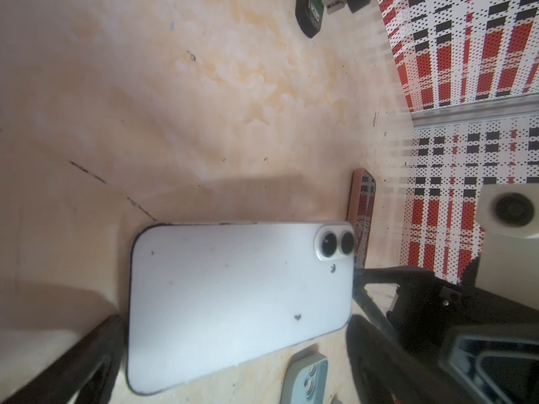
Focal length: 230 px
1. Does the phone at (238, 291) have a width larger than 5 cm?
yep
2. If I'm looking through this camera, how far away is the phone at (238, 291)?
0.118 m
